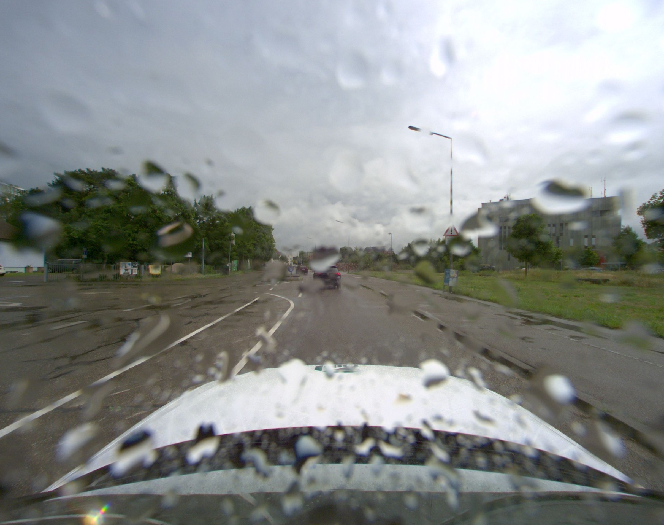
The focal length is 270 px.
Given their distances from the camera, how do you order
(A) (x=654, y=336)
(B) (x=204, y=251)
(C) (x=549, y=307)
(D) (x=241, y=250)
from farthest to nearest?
(D) (x=241, y=250) → (B) (x=204, y=251) → (C) (x=549, y=307) → (A) (x=654, y=336)

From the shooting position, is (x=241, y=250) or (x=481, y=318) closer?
(x=481, y=318)

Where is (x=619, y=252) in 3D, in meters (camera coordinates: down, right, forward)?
(-1.47, 42.89, 39.66)

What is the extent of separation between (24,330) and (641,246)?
62.1 meters

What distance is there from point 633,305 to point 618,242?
147 ft

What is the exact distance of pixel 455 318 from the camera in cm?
713

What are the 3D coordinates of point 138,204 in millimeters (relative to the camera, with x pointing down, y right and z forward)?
(-4657, -15841, 22005)

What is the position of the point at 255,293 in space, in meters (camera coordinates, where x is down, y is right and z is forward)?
(1.71, -4.21, 14.76)

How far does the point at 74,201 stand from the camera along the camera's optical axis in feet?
162

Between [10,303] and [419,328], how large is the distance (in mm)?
16850

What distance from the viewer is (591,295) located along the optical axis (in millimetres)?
12645

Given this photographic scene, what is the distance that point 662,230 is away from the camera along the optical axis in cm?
1611

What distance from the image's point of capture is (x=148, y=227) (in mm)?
21812

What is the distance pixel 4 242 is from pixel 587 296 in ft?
193

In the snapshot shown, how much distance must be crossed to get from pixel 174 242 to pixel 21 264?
99.8 feet

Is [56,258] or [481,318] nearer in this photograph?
[481,318]

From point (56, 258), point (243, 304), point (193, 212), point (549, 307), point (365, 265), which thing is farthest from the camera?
point (365, 265)

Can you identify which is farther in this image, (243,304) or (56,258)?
(56,258)

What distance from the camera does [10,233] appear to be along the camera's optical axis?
37481 millimetres

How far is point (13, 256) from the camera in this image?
36131 mm

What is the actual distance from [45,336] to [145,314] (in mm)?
2807

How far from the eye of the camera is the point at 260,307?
10028 mm

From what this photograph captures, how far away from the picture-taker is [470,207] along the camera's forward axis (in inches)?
542
